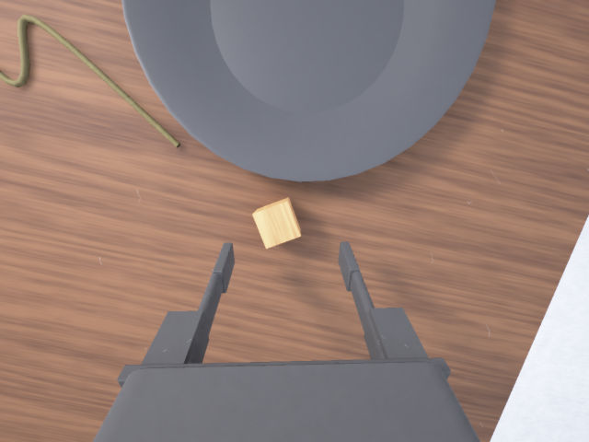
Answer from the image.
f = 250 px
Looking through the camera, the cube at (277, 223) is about 18.3 cm away.
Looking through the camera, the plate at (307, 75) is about 18.7 cm away.
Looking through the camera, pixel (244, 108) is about 18.7 cm away.
